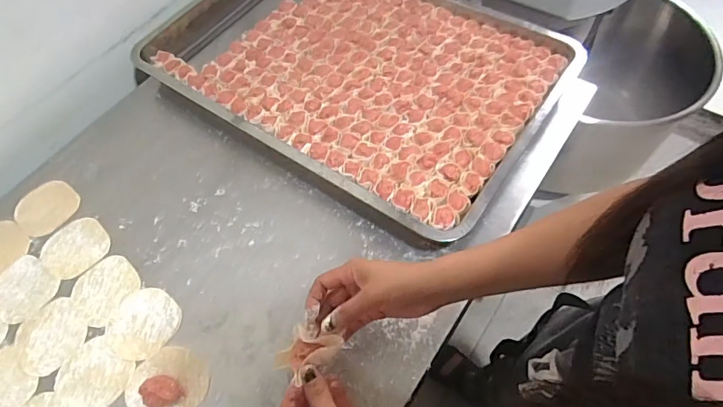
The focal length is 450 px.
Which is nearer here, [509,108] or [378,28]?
[509,108]

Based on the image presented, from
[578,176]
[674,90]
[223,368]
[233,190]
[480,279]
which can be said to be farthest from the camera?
[578,176]

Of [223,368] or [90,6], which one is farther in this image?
[90,6]

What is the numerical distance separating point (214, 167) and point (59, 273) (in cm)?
23.5

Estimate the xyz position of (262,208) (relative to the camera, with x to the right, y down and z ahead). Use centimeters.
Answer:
(-13.2, 0.7, 59.6)

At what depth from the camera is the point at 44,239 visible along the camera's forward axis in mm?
578

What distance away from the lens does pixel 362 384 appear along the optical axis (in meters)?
0.48

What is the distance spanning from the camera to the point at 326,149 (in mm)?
602

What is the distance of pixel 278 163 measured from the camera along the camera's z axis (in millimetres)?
628

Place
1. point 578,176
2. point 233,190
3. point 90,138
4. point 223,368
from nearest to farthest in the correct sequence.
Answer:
point 223,368 < point 233,190 < point 90,138 < point 578,176

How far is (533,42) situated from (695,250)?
1.792 feet

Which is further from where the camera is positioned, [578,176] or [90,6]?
[578,176]

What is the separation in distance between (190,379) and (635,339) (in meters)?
0.43

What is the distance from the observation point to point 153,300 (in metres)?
0.53

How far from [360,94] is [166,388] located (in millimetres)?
444

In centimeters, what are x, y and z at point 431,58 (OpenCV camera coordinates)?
(10.2, -21.5, 67.8)

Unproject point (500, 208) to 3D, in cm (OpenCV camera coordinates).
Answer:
(17.4, 0.7, 58.0)

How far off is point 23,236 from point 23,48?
0.880ft

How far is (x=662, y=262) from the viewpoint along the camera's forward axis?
21.8 centimetres

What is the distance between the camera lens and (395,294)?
1.369 ft

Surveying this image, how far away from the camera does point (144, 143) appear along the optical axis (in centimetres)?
67.9

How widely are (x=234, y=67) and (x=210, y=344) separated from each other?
409mm

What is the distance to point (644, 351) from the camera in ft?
0.69
